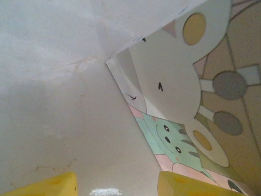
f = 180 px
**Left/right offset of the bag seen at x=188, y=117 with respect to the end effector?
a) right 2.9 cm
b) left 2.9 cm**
a

